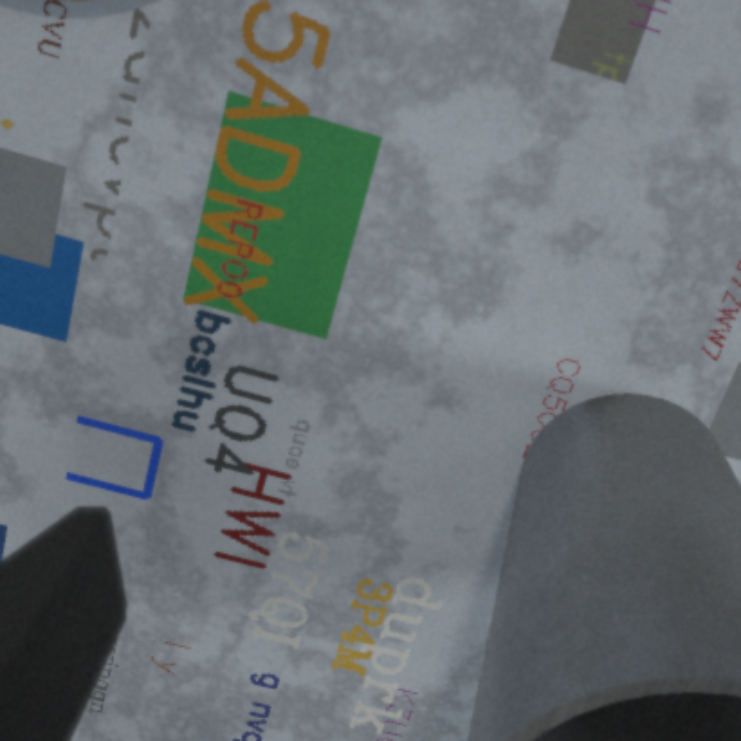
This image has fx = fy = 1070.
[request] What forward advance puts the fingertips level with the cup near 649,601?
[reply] approx. 0.048 m
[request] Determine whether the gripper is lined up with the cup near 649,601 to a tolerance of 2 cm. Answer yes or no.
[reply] no
